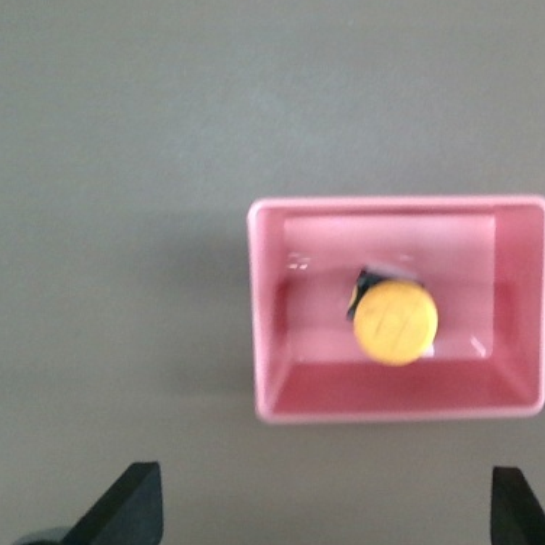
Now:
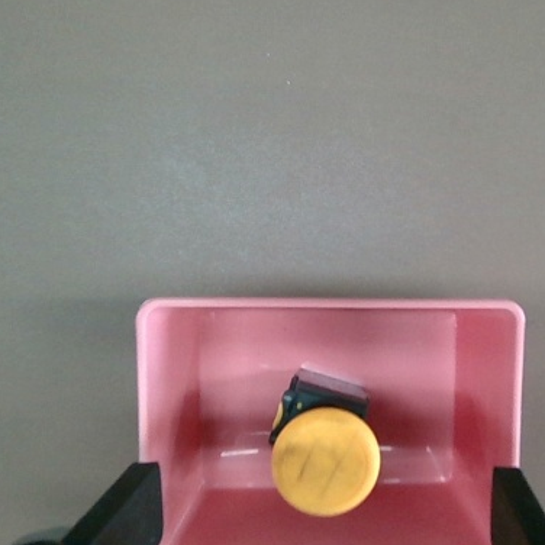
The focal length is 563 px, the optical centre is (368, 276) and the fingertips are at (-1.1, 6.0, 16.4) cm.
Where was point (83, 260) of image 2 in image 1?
[188, 179]
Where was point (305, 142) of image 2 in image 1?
[365, 75]
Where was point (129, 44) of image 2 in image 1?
out of view
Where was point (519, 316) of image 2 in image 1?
out of view
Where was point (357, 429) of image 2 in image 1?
[419, 296]
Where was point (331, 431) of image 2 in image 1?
[399, 297]
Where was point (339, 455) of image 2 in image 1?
[405, 316]
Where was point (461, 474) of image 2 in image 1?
[499, 349]
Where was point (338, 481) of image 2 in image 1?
[405, 336]
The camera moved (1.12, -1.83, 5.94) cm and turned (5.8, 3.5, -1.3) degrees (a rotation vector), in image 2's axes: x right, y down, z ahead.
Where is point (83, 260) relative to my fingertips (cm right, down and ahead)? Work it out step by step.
Same point in image 1: (188, 179)
Lens distortion: small
Without the rotation = (188, 179) rotated by (-5.8, -3.5, 1.3) degrees = (153, 231)
Shift in x = 153 − 83 = 70 px
Pixels from centre = 153 − 368 = -215 px
Depth = (focal length × move right − pixels from centre × move ahead) ÷ shift = (563 × 1.12 − (-215) × 5.94) ÷ 70 = (630.56 − (-1277.1)) ÷ 70 = 1907.66 ÷ 70 = 27.3 cm
Right of the camera ≈ -14.0 cm
Down from the camera ≈ -0.8 cm
From the fingertips = (right, down, depth) − fingertips = (-14.0, -0.8, 27.3) − (-1.1, 6.0, 16.4) = (-12.9, -6.8, 10.9) cm
Between the fingers? no
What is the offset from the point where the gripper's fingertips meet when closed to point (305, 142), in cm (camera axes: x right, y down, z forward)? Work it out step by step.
Same point in image 1: (365, 75)
Lens distortion: small
Without the rotation = (365, 75) rotated by (-5.8, -3.5, 1.3) degrees = (335, 137)
Shift in x = 335 − 305 = 30 px
Pixels from centre = 335 − 368 = -33 px
Depth = (focal length × move right − pixels from centre × move ahead) ÷ shift = (563 × 1.12 − (-33) × 5.94) ÷ 30 = (630.56 − (-196.02)) ÷ 30 = 826.58 ÷ 30 = 27.6 cm
Right of the camera = (x − centre x) × depth ÷ focal length = (305 − 368) × 27.6 ÷ 563 = -3.1 cm
Down from the camera = (y − centre y) × depth ÷ focal length = (142 − 276) × 27.6 ÷ 563 = -6.6 cm
From the fingertips = (right, down, depth) − fingertips = (-3.1, -6.6, 27.6) − (-1.1, 6.0, 16.4) = (-2.0, -12.6, 11.2) cm
Between the fingers? no
